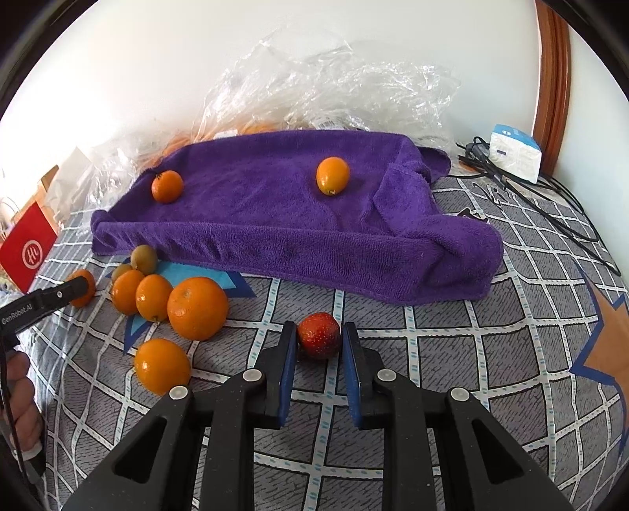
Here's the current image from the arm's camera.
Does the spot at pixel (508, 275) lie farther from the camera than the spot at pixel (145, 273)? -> no
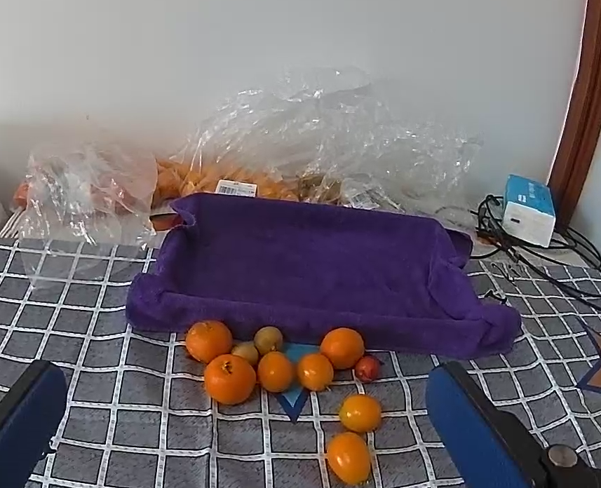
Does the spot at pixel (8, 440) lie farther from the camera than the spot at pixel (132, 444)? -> no
